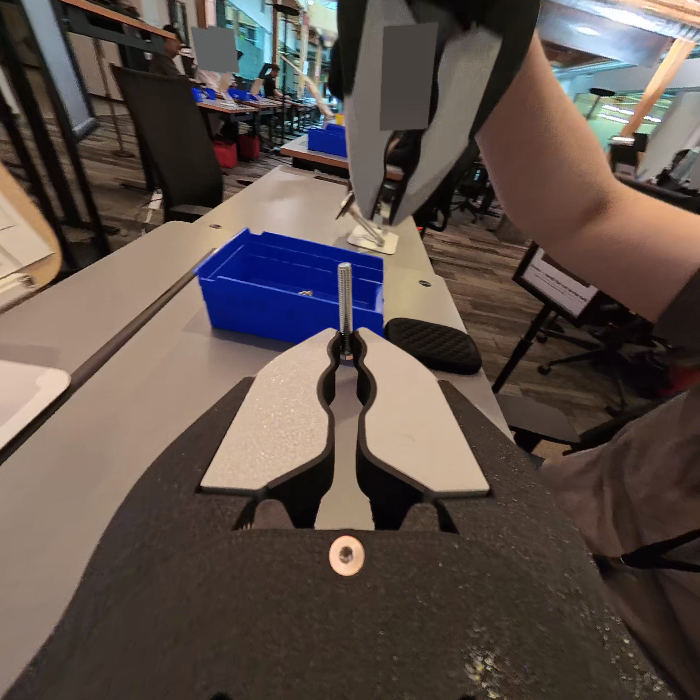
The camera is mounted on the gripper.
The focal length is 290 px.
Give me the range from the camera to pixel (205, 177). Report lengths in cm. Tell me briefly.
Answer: Close to 137.2 cm.
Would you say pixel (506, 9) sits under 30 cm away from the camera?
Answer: yes
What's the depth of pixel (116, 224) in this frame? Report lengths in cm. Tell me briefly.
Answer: Somewhere near 224.7 cm.
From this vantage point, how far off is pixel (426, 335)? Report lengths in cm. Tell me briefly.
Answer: 55.8 cm, roughly.
